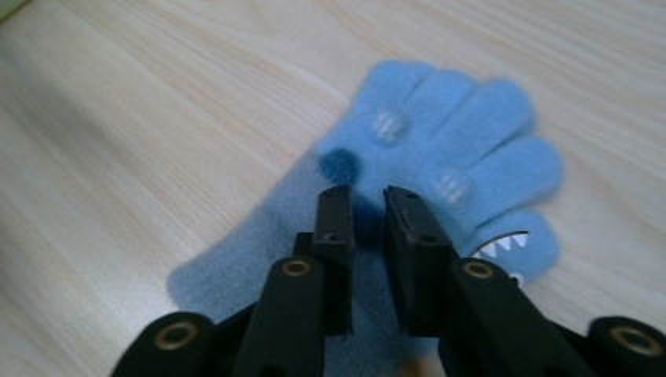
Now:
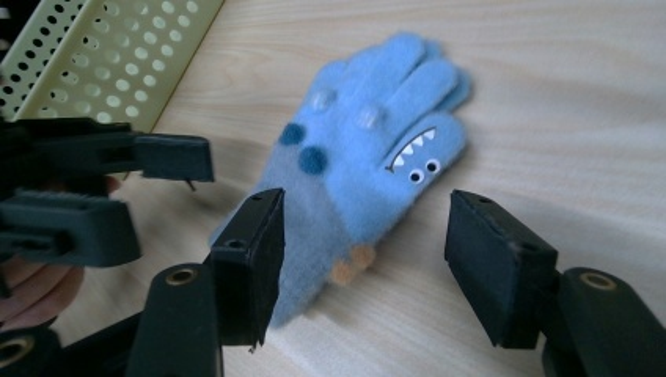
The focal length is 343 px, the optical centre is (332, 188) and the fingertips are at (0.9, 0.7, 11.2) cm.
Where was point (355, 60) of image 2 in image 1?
[436, 82]
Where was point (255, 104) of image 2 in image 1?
[248, 53]
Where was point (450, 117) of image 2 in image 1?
[544, 223]
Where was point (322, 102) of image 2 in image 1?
[392, 133]
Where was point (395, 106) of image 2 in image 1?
[483, 181]
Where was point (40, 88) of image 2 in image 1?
out of view
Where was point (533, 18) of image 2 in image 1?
[633, 134]
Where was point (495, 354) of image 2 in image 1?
out of view
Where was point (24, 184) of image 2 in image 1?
out of view
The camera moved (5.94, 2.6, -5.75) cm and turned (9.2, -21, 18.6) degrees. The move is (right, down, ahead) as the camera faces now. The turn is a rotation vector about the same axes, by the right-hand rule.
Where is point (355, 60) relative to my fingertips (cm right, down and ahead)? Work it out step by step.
In image 1: (436, 82)
Lens distortion: small
Corrected for the turn = (436, 82) rotated by (-9.2, 21, -18.6) degrees = (547, 73)
Shift in x = 547 - 355 = 192 px
Pixels from centre = 547 - 332 = 215 px
Depth = (focal length × move right - pixels from centre × move ahead) / shift = (343 × 5.94 - 215 × (-5.75)) / 192 = (2037.42 - (-1236.25)) / 192 = 3273.67 / 192 = 17.1 cm
Right of the camera = (x - centre x) × depth / focal length = (355 - 332) × 17.1 / 343 = 1.1 cm
Down from the camera = (y - centre y) × depth / focal length = (60 - 188) × 17.1 / 343 = -6.4 cm
Offset = (right, down, depth) - fingertips = (1.1, -6.4, 17.1) - (0.9, 0.7, 11.2) = (0.2, -7.1, 5.9) cm
Between the fingers? no
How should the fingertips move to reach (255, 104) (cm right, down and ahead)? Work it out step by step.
In image 1: (248, 53)
Lens distortion: small
Corrected for the turn = (248, 53) rotated by (-9.2, 21, -18.6) degrees = (347, 128)
Shift in x = 347 - 255 = 92 px
Pixels from centre = 347 - 332 = 15 px
Depth = (focal length × move right - pixels from centre × move ahead) / shift = (343 × 5.94 - 15 × (-5.75)) / 92 = (2037.42 - (-86.25)) / 92 = 2123.67 / 92 = 23.1 cm
Right of the camera = (x - centre x) × depth / focal length = (255 - 332) × 23.1 / 343 = -5.2 cm
Down from the camera = (y - centre y) × depth / focal length = (104 - 188) × 23.1 / 343 = -5.7 cm
Offset = (right, down, depth) - fingertips = (-5.2, -5.7, 23.1) - (0.9, 0.7, 11.2) = (-6.1, -6.4, 11.9) cm
Between the fingers? no
